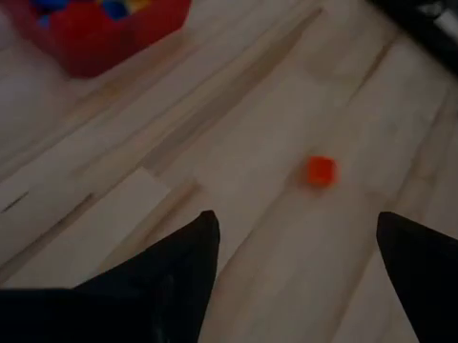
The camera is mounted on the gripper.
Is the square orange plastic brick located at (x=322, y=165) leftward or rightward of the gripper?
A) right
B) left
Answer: A)
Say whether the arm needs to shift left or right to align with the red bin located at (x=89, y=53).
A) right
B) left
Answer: B)
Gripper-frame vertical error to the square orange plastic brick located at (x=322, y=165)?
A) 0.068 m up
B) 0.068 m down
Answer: B)
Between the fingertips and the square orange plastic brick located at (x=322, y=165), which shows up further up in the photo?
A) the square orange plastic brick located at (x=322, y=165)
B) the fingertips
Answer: A)
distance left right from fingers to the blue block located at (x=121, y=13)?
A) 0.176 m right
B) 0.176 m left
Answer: B)
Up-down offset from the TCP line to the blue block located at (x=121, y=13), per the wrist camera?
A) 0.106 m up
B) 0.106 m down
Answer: A)
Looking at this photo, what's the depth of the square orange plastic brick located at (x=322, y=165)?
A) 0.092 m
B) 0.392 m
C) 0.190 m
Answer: B)
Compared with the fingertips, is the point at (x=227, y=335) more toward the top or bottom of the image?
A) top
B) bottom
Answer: B)
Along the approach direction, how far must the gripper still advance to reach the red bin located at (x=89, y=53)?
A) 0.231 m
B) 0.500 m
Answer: A)
